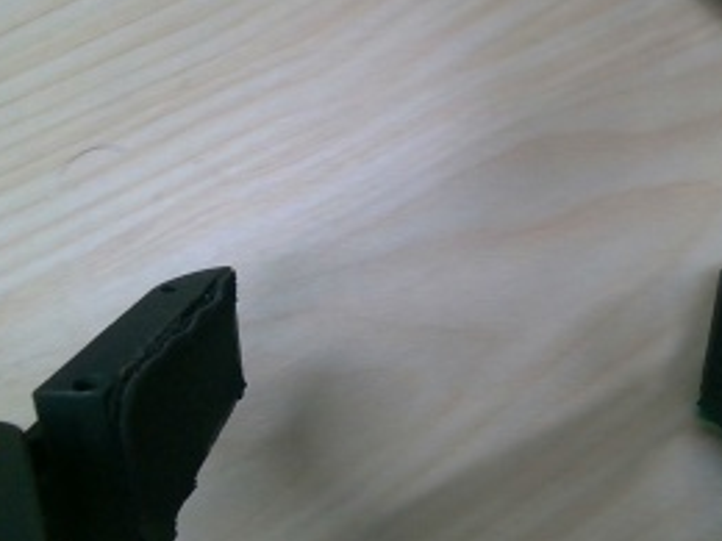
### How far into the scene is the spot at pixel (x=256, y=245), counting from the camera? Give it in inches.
5.0

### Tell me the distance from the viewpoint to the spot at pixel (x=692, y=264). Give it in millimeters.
112

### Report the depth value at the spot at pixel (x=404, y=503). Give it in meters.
0.108

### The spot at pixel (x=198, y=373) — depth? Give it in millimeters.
85

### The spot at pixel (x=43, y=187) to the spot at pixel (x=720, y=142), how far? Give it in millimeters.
144

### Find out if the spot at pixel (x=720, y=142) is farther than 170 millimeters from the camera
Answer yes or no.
no

